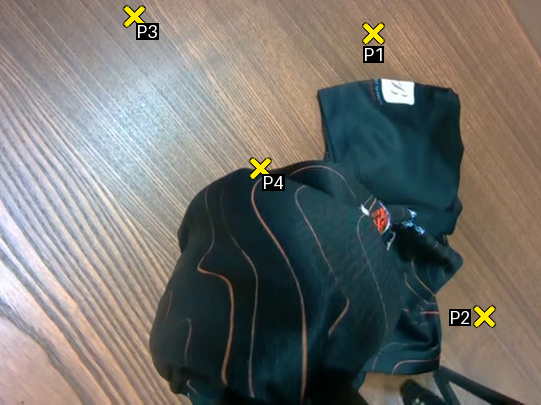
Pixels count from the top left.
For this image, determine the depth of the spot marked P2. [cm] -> 38.9
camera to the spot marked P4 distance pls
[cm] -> 34.4
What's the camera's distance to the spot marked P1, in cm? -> 38.7
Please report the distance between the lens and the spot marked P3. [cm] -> 33.0
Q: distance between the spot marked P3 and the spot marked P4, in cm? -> 17.4
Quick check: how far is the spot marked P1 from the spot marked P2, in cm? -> 33.5
